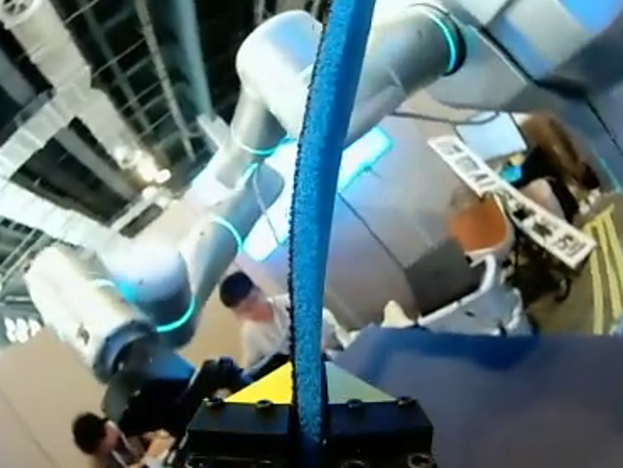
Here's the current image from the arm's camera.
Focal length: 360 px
I want the depth gap: how far behind the insole near (323, 186) is the surface at (566, 166)? Roughly is fine.
=> Something like 2.2 m.
Distance of the surface at (539, 252) from the lens? Roughly is fine.
=> It's 1.8 m away.
Camera-to-surface at (495, 139) range? Roughly is fine.
=> Depth: 2.3 m.
Along the viewing direction, how far away is the surface at (390, 279)? Roughly is fine.
=> Maybe 2.2 m.
Depth reading at the surface at (102, 315)? Roughly is fine.
=> Somewhere near 0.3 m.
In this picture, how far from the camera is the surface at (112, 370)? Roughly is fine.
=> 0.3 m, roughly.
Measure the straight-line distance from the insole near (323, 186) to the surface at (360, 191). Roughly is fine.
=> That's roughly 2.2 m.
what is distance of the surface at (360, 191) to the camera
Roughly is fine.
=> It's about 2.2 m away.
